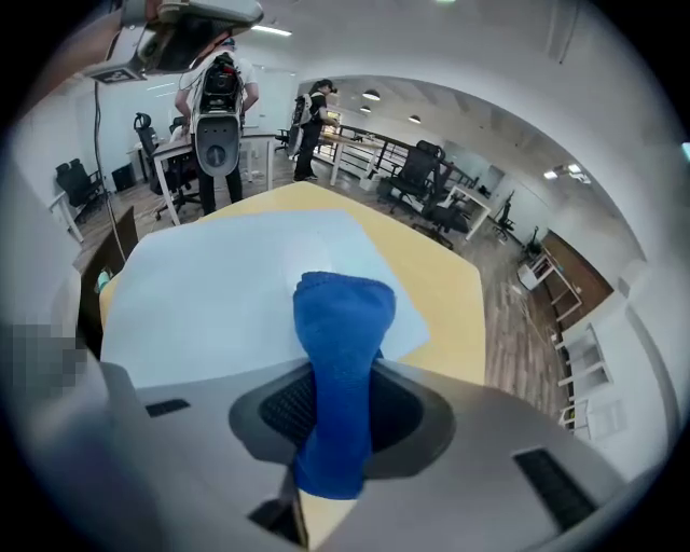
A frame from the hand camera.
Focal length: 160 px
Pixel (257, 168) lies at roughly 253 centimeters from the camera.
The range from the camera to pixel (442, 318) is 24 centimeters.
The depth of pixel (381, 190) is 273 centimeters.
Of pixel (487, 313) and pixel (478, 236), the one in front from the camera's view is pixel (487, 313).
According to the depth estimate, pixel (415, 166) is 215 centimeters from the camera.
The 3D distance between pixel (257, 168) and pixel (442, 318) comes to 364 centimeters.
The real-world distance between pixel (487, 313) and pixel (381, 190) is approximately 254 centimeters.
